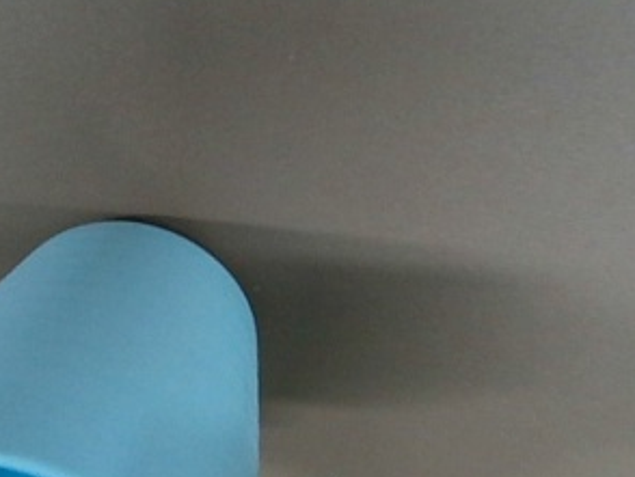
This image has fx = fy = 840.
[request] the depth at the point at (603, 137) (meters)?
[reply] 0.166 m
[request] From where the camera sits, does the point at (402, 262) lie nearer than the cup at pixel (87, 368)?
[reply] no
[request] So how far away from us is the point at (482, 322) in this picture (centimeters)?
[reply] 19.0 cm
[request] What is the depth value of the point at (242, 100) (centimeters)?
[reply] 16.7 cm
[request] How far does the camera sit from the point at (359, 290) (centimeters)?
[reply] 18.8 cm
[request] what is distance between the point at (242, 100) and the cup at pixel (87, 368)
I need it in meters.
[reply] 0.066 m
